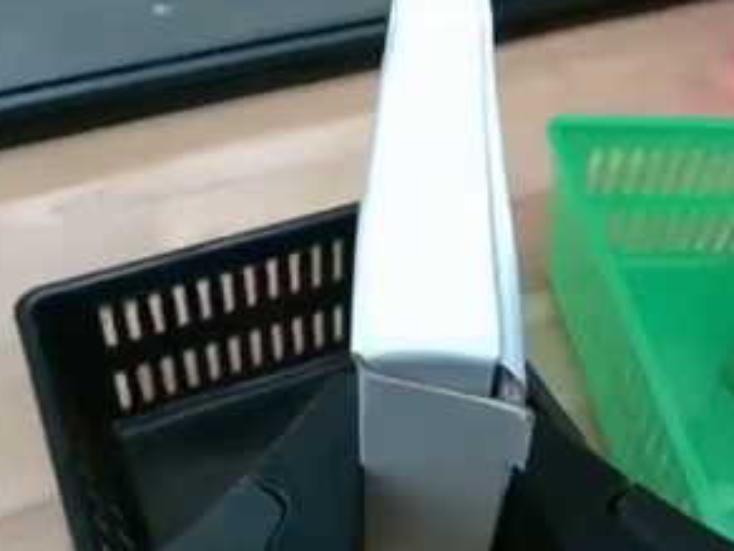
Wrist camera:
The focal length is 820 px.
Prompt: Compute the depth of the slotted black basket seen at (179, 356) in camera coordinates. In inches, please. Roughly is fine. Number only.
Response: 9

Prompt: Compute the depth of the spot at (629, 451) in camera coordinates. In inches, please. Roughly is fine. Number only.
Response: 9

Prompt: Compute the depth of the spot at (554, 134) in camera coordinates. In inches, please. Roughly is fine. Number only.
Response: 10

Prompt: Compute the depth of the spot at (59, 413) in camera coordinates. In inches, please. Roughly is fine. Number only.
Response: 7

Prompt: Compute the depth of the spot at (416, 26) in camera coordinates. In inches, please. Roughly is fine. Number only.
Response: 4

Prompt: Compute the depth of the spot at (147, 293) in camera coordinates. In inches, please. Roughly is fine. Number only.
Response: 8

